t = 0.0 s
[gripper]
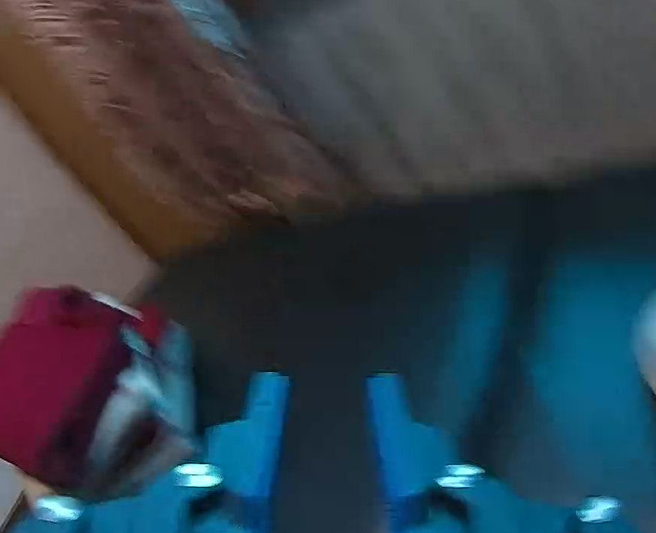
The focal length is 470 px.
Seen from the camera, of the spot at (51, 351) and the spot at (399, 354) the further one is the spot at (51, 351).
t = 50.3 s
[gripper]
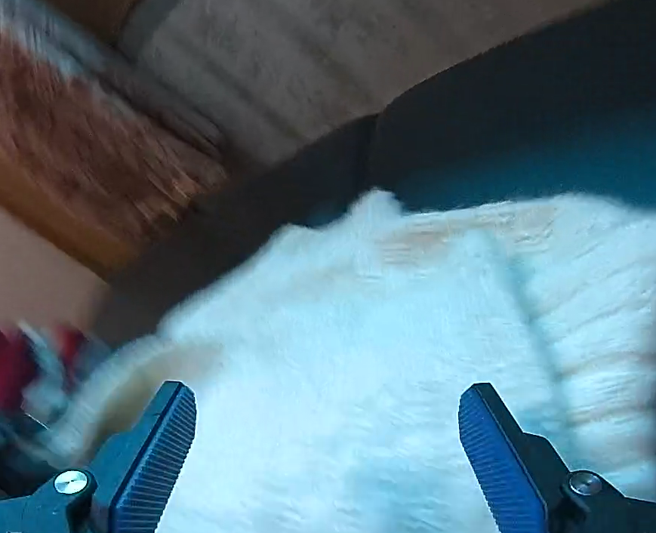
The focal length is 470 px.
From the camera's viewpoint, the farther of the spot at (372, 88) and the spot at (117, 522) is the spot at (372, 88).
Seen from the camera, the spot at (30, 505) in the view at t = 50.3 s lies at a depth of 6.4 cm.
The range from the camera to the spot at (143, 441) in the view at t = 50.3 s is 9.0 cm.
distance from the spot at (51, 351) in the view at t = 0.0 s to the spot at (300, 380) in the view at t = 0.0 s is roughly 30.8 cm
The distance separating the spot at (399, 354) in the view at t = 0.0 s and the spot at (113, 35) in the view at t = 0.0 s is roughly 75.2 cm.
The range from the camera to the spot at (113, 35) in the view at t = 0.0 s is 71.3 cm.
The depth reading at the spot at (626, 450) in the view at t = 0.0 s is 21.8 cm.
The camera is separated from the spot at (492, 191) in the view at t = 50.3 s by 26.9 cm.
